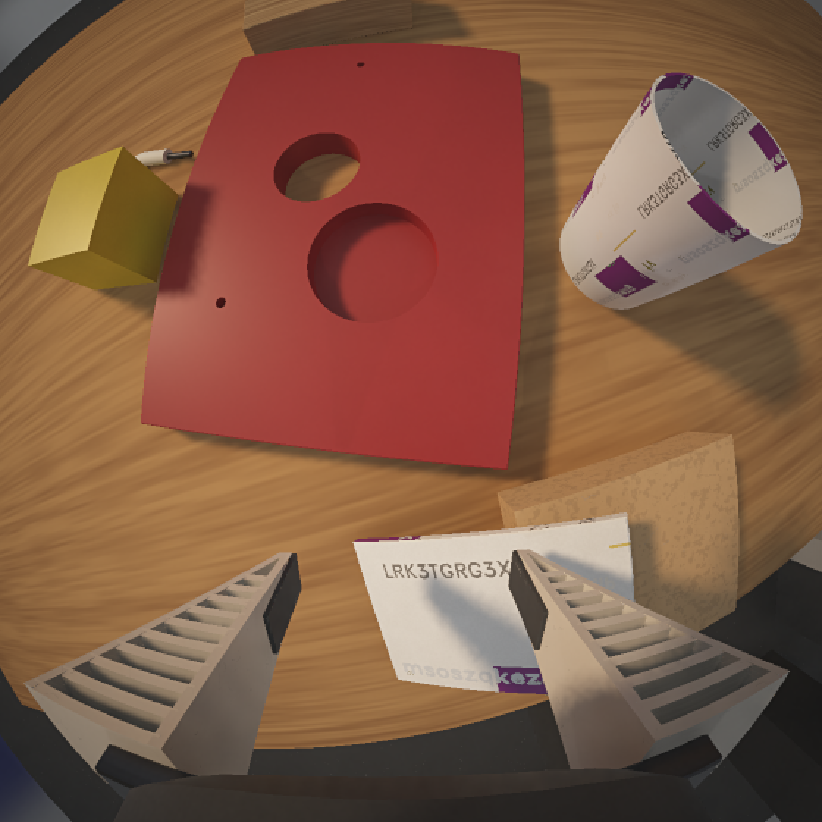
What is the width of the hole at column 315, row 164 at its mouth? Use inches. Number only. 1.5
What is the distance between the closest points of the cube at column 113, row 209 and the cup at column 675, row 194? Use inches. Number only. 7.3
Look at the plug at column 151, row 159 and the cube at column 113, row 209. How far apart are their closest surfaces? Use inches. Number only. 0.8
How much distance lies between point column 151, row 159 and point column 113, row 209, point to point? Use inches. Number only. 2.6
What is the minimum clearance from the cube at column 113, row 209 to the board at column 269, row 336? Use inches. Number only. 0.6
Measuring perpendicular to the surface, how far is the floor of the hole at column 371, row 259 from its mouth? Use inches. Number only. 0.4
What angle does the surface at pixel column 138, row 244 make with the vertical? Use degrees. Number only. 0
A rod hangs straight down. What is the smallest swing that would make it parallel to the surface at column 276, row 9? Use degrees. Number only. 89
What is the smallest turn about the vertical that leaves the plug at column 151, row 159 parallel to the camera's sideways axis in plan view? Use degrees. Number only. 13
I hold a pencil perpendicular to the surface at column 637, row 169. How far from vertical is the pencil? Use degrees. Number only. 89
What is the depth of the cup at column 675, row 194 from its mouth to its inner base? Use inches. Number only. 3.4
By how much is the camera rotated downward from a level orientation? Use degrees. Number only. 88
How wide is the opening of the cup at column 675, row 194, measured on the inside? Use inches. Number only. 2.1
